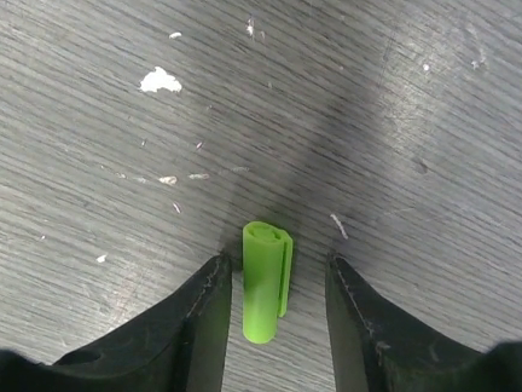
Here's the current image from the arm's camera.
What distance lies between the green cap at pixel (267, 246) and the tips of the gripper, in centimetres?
1.5 cm
